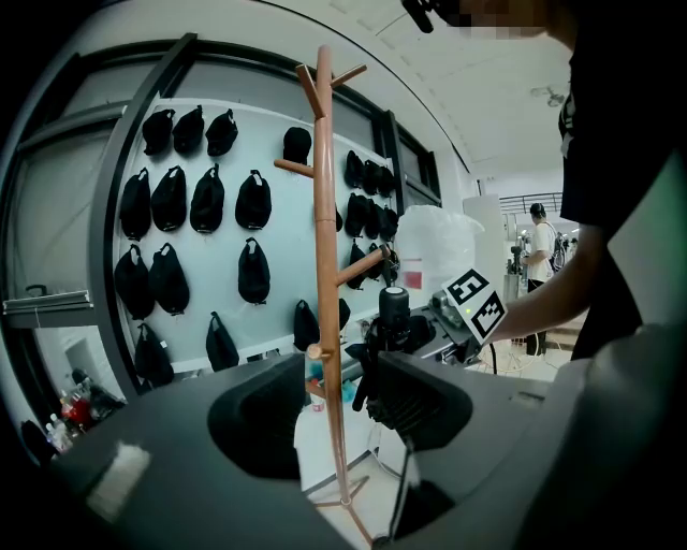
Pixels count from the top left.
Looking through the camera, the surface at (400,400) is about seven centimetres away.
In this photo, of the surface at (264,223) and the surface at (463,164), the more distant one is the surface at (463,164).
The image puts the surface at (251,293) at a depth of sixty-two centimetres.
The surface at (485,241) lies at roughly one hundred thirty-eight centimetres from the camera.
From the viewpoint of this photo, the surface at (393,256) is one hundred eighteen centimetres away.
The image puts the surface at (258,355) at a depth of sixty-eight centimetres.
